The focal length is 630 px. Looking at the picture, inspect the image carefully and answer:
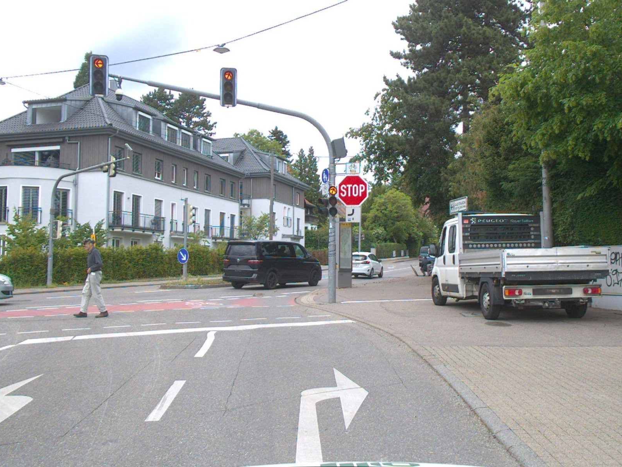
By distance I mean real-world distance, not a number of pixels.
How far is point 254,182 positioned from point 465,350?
2402 inches

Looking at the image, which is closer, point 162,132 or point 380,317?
point 380,317

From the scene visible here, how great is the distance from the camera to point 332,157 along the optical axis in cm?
1802

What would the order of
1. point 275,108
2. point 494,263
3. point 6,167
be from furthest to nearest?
point 6,167, point 275,108, point 494,263

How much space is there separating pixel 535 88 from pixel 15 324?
1160 cm

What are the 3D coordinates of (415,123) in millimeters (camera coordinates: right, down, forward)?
(4790, -4774, 28532)

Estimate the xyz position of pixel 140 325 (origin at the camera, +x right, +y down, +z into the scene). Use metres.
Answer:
(-3.27, 1.68, 12.23)

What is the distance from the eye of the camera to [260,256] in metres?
24.5

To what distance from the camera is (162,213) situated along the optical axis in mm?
49959

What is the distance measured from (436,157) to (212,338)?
1850cm

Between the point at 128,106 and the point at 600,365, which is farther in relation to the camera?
the point at 128,106

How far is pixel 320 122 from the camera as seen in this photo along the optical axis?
17.9 meters

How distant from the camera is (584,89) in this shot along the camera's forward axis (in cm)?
1272

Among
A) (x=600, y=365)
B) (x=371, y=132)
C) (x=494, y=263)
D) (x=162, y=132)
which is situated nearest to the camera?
(x=600, y=365)

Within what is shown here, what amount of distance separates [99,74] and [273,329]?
8563mm

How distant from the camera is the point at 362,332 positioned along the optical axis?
10767 mm

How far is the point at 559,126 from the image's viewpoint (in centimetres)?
1274

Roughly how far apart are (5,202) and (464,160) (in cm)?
3254

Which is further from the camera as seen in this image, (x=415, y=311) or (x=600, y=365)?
(x=415, y=311)

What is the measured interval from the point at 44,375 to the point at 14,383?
1.35ft

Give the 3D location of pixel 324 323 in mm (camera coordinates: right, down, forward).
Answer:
(272, 1699, 12490)

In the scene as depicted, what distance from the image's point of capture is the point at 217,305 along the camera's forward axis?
54.6 ft

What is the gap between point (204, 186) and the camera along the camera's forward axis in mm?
56278
